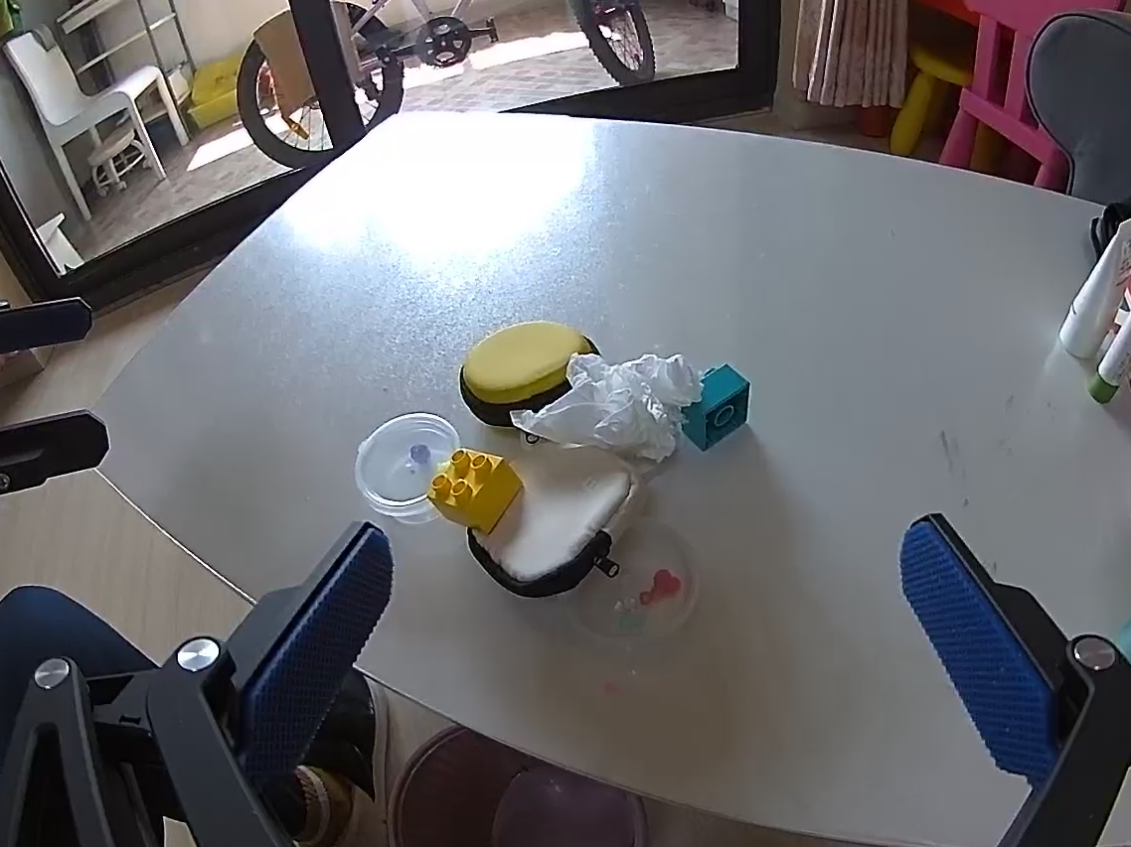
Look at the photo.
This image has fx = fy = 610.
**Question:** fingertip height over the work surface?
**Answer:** around 15 cm

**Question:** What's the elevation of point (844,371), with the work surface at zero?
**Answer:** around 0 cm

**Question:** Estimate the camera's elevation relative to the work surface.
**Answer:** around 27 cm

